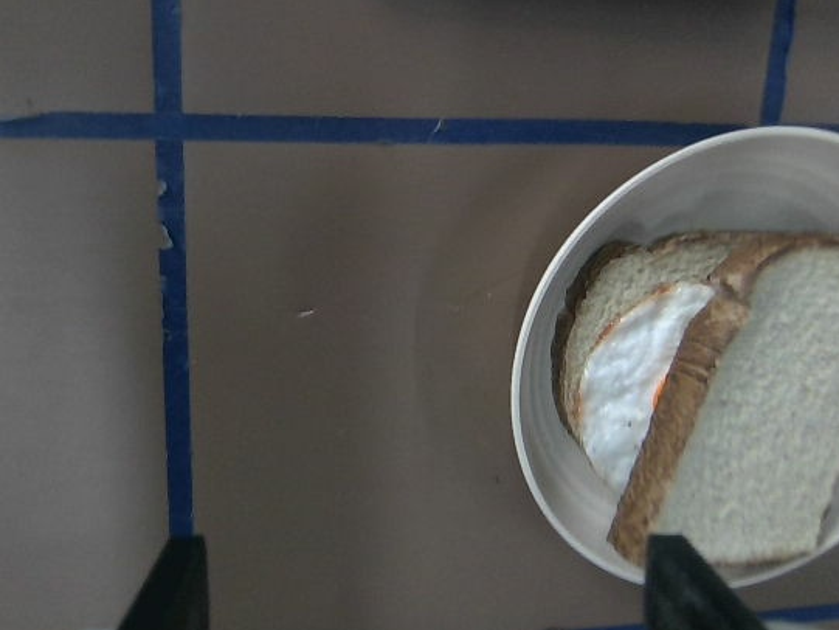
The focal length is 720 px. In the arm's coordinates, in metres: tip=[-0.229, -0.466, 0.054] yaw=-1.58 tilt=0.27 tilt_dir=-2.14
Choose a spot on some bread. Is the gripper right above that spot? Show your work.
Bread: at (751, 436)
Going straight down, the gripper lands at: (317, 357)
Gap right in the image ≈ 0.153 m
Gap up in the image ≈ -0.027 m
Image right, in the arm's axes = (cos(yaw), sin(yaw)) = (cos(-1.58), sin(-1.58)) = (-0.009, -1.000)
Image up, in the arm's axes = (-sin(yaw), cos(yaw)) = (1.000, -0.009)
Move = gap right * image right + gap up * image up = 0.153 * (-0.009, -1.000) + (-0.027) * (1.000, -0.009) = (-0.028, -0.153) m
New position = tip + move = (-0.229, -0.466) + (-0.028, -0.153) = (-0.257, -0.619) m
Length of the move = sqrt((-0.028)^2 + (-0.153)^2) = 0.156 m
Lined up (within 0.02 m)? 0.156 >= 0.02, so no
